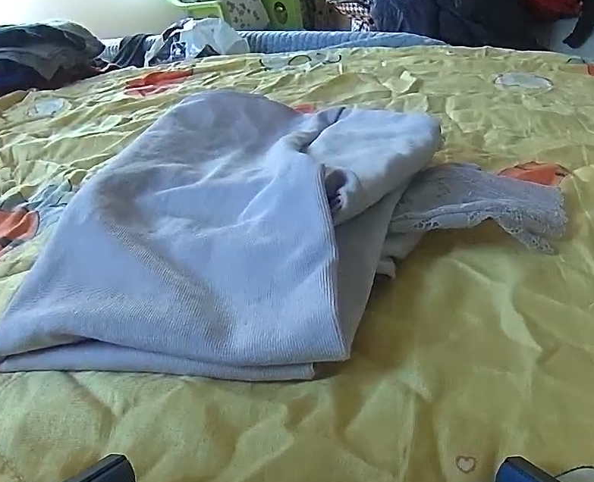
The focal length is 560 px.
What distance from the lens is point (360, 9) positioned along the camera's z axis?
1617mm

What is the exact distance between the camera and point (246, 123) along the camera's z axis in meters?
0.379

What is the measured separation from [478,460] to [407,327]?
63mm

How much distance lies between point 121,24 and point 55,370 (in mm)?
2438

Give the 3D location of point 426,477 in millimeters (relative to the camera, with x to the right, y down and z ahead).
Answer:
(35, 63, 140)

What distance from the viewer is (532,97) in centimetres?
49.3

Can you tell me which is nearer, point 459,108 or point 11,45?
point 459,108

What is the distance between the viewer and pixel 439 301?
8.23 inches

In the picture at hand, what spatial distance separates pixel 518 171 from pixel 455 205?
10.5cm

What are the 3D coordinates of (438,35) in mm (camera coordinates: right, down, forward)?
(378, -576, 1458)

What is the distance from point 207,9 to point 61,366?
2137 millimetres

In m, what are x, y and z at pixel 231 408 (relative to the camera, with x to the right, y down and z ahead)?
(-0.021, 0.051, 0.168)

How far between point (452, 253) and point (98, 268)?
0.149 meters

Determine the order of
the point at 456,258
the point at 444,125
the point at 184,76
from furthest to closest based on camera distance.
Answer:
the point at 184,76
the point at 444,125
the point at 456,258

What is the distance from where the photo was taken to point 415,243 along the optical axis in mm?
241

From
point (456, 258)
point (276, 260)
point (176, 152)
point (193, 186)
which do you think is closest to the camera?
point (276, 260)

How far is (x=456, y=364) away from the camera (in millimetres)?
178

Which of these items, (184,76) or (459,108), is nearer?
(459,108)

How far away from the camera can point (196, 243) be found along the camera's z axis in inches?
9.15

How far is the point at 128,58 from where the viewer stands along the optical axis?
4.124 feet

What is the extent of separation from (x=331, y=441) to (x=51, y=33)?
0.884m

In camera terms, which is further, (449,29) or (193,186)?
(449,29)

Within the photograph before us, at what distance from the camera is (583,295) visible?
0.205m
